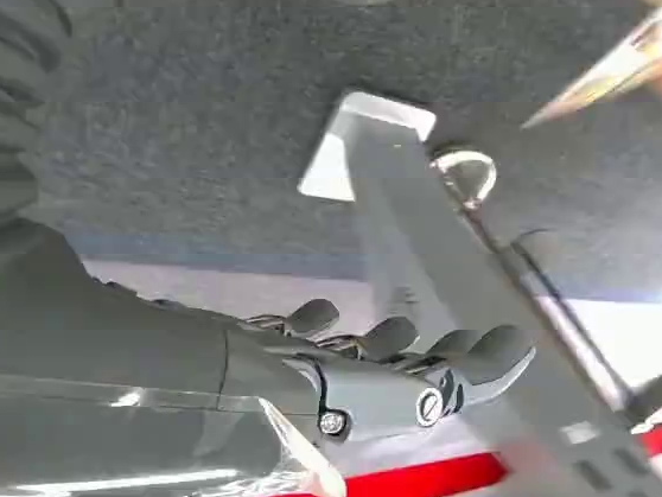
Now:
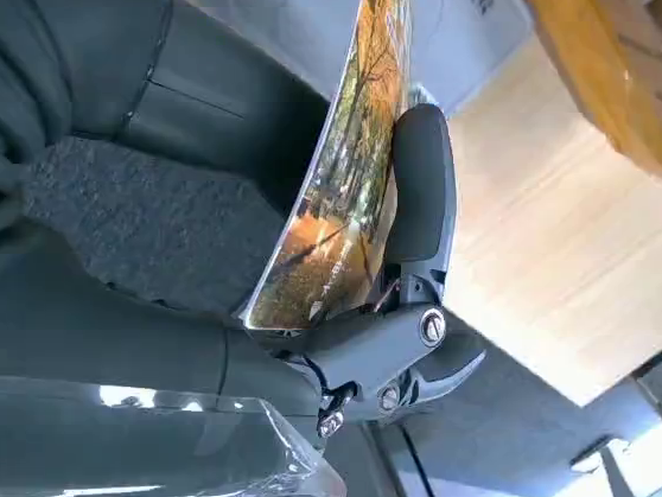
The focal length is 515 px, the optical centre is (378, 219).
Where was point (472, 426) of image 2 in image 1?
[596, 237]
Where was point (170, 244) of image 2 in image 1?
[227, 84]
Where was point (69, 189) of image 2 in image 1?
[108, 40]
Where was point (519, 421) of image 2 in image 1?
[647, 225]
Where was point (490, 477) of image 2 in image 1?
[625, 290]
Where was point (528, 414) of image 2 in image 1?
[656, 215]
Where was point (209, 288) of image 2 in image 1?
[282, 126]
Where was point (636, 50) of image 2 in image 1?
out of view
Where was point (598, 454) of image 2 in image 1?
out of view
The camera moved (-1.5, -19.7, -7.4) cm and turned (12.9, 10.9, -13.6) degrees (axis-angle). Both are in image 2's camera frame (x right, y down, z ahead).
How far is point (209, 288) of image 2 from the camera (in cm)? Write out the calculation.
Same point in image 1: (282, 126)
Lens distortion: small
Without the rotation = (282, 126) rotated by (-12.9, -10.9, 13.6) degrees = (191, 208)
Disparity in y = 208 - 288 = -80 px
Pixels from centre = 208 - 219 = -11 px
Depth = (focal length * move down - pixels from centre * move ahead) / disparity = (515 * (-19.7) - (-11) * (-7.4)) / (-80) = (-10145.5 - 81.4) / (-80) = -10226.9 / (-80) = 127.8 cm
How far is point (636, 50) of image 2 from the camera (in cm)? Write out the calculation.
Same point in image 1: out of view, so can't triangulate
Depth by eye: about 16.8 cm
